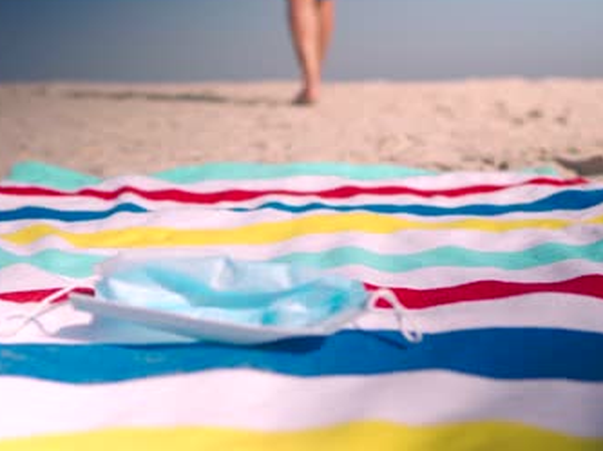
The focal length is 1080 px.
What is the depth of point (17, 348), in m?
0.579
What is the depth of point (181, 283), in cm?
60.6
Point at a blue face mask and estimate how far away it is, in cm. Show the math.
Pixel: (227, 297)
Edge pixels: (49, 297), (401, 308)
Apparent span = √((401 − 49)² + (308 − 297)²) = 352 px
Actual span ≈ 19.5 cm
Depth = focal length × actual span / apparent span = 1080 × 19.5 / 352 = 59.8 cm
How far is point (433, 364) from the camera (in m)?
0.560
